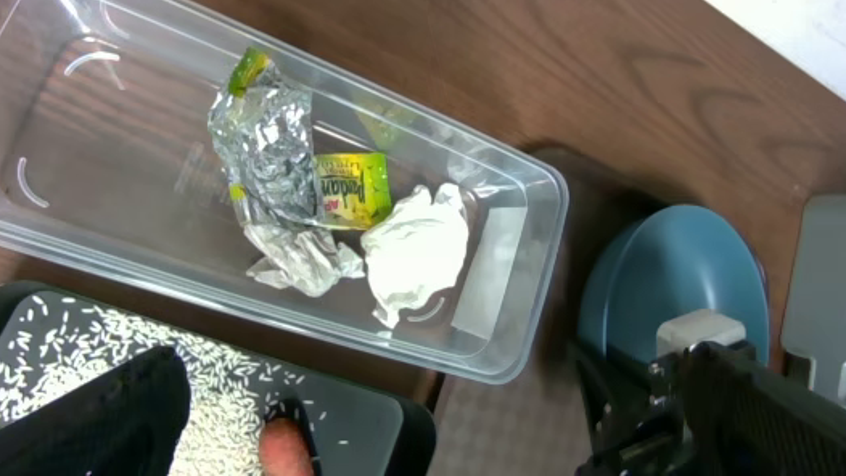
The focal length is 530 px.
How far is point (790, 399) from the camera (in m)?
0.070
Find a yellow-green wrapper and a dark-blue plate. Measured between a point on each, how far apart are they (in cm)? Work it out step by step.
Yellow-green wrapper: at (349, 190), depth ≈ 35.2 cm
Dark-blue plate: at (676, 283), depth ≈ 46.6 cm
Gap in the image plane ≈ 28.7 cm
Depth gap = 46.6 - 35.2 = 11.4 cm
Total distance = √(gap in the image plane² + depth gap²) = √(28.7² + 11.4²) = 30.9 cm
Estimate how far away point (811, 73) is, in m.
0.571
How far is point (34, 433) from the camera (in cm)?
6.3
